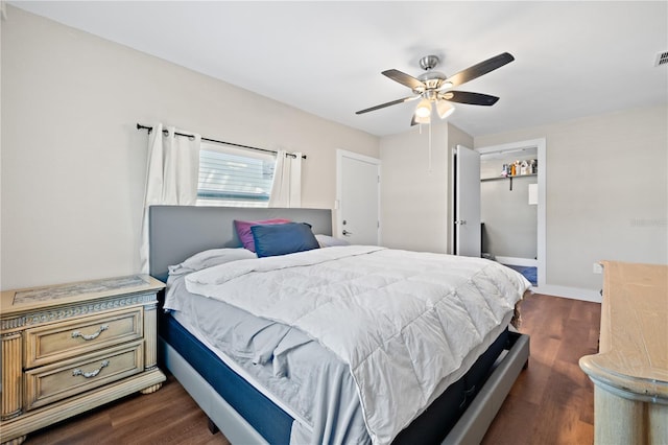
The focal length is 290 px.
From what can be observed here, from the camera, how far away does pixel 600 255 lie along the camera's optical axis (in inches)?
148

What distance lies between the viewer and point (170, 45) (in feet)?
7.26

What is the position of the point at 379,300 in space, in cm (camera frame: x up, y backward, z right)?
(-34, -127, 20)

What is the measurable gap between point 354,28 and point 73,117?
203 cm

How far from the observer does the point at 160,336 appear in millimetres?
2121

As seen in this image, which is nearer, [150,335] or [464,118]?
[150,335]

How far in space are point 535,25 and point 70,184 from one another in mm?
3351

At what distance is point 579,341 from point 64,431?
3.85 meters

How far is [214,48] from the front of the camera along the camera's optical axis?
225 centimetres

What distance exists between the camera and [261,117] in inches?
122

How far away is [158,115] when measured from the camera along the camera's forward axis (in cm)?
237

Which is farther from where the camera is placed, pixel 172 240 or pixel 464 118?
pixel 464 118

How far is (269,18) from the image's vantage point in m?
1.91

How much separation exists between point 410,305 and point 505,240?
6.12 meters

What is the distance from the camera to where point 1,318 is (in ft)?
4.58

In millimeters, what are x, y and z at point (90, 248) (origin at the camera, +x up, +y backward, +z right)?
(-181, -2059, -1729)

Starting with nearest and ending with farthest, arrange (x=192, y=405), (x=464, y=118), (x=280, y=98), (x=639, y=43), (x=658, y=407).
(x=658, y=407), (x=192, y=405), (x=639, y=43), (x=280, y=98), (x=464, y=118)

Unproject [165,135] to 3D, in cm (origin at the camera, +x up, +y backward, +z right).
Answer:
(71, -237, -138)

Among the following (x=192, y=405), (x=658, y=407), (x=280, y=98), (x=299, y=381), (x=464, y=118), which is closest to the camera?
(x=658, y=407)

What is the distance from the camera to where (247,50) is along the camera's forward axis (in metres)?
2.28

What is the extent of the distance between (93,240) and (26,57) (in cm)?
122

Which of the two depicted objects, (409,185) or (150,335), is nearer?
(150,335)

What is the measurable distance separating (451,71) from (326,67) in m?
1.11
